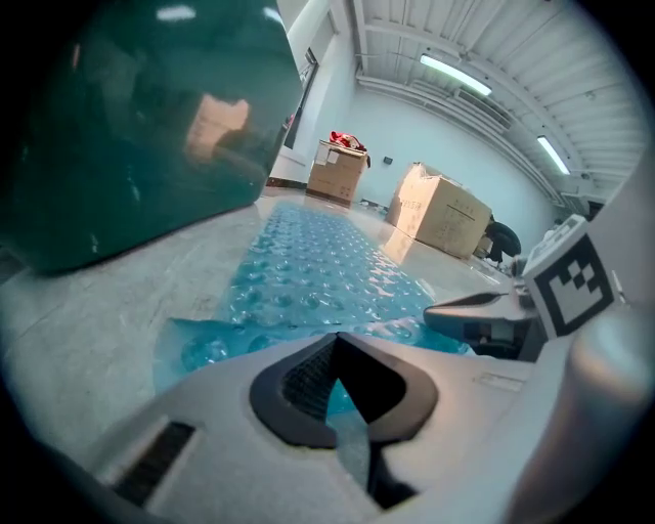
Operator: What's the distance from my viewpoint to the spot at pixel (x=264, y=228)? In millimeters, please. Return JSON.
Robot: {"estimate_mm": 403}
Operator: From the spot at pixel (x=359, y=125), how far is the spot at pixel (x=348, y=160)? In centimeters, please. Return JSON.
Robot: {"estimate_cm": 238.1}
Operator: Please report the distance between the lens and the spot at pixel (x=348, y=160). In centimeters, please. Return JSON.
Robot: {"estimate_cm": 125.9}
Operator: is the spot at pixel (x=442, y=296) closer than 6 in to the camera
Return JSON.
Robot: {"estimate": false}
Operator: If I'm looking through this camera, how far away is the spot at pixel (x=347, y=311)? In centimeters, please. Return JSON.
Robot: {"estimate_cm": 22.1}
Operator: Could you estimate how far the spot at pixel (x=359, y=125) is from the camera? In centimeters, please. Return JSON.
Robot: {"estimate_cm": 258.6}
